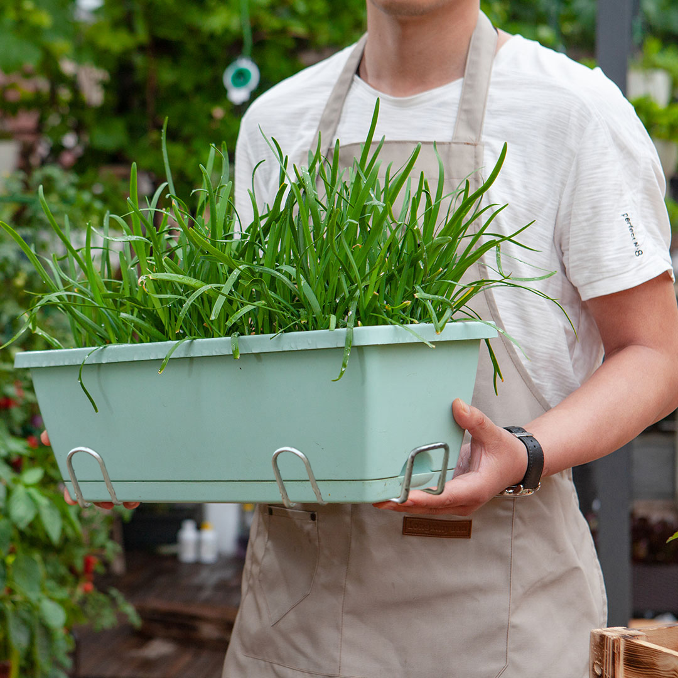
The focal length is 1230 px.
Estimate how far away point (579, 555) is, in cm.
138.0
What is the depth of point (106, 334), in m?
1.181
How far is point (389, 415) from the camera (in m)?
1.070
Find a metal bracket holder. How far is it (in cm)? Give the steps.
Pixel: (102, 472)
Edge pixels: (71, 449), (115, 505)
Apparent size = sqrt((115 - 71)^2 + (505 - 449)^2) = 71 px
Real size: about 6.9 cm
Distance = focal length * real size / apparent size = 1230 * 6.9 / 71 = 119.5 cm
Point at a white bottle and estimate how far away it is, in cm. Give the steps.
Pixel: (188, 542)
Edge pixels: (188, 519), (188, 562)
Apparent size = 562 - 519 = 43 px
Real size: about 15.2 cm
Distance = focal length * real size / apparent size = 1230 * 15.2 / 43 = 434.8 cm
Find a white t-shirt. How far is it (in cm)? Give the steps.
Pixel: (537, 181)
Edge pixels: (286, 79), (669, 259)
Apparent size = sqrt((669 - 286)^2 + (259 - 79)^2) = 423 px
Real size: about 45.9 cm
Distance = focal length * real size / apparent size = 1230 * 45.9 / 423 = 133.5 cm
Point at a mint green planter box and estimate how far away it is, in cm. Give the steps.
Pixel: (259, 414)
Edge pixels: (45, 424), (469, 400)
Apparent size = sqrt((469 - 45)^2 + (424 - 400)^2) = 425 px
Real size: about 38.2 cm
Distance = focal length * real size / apparent size = 1230 * 38.2 / 425 = 110.6 cm
